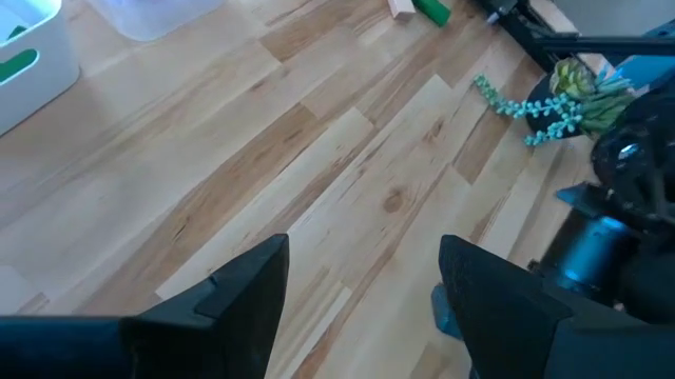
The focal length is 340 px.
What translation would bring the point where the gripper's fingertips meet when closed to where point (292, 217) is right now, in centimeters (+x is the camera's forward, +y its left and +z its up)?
(22.5, 5.6, -0.5)

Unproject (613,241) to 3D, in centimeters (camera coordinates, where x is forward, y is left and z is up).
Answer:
(23.9, -19.4, -3.5)

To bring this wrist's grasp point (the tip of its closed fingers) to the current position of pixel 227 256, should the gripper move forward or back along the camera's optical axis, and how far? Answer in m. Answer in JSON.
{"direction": "forward", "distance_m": 0.191}

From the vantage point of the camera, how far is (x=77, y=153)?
281 mm

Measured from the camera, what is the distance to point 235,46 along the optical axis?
1.208 feet

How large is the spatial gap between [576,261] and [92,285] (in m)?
0.37

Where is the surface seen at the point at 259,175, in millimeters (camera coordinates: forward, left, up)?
(334, 78, 17)

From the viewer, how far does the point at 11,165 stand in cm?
26.2

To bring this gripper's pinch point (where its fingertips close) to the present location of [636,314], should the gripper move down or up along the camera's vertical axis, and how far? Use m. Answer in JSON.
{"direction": "down", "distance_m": 0.057}

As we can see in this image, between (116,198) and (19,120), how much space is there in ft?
0.31

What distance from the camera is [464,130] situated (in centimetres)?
46.0

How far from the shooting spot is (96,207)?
10.82 inches

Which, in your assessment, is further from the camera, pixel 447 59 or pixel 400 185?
pixel 447 59

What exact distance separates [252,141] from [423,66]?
0.27 metres

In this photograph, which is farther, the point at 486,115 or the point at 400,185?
the point at 486,115

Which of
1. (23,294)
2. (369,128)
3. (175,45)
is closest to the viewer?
(23,294)

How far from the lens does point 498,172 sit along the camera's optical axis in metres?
0.46

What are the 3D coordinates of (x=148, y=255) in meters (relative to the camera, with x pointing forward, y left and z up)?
(0.279, 0.158, -0.052)

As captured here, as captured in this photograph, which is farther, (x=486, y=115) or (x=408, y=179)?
(x=486, y=115)

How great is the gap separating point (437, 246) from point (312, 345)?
0.17 m

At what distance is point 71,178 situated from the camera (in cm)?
27.4

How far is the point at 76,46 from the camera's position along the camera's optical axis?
0.31 m

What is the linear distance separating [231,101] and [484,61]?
1.286 ft

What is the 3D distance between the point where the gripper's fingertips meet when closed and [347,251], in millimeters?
239

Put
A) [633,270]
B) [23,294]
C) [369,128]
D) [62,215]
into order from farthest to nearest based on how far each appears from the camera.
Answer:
[369,128]
[62,215]
[23,294]
[633,270]

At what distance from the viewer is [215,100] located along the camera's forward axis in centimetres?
34.1

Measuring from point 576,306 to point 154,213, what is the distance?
0.30 m
